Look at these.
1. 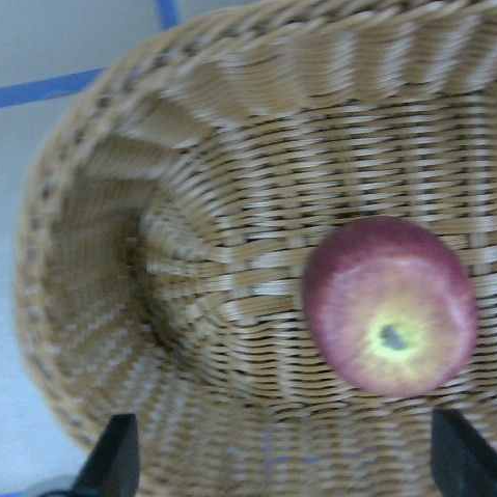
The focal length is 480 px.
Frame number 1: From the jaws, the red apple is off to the right as seen in the photo.
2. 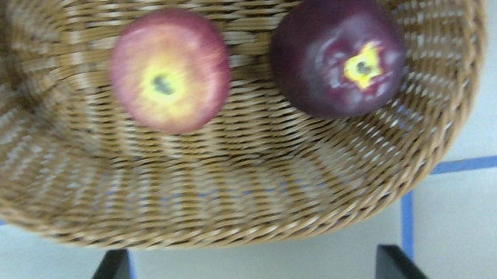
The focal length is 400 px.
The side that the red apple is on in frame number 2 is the left.
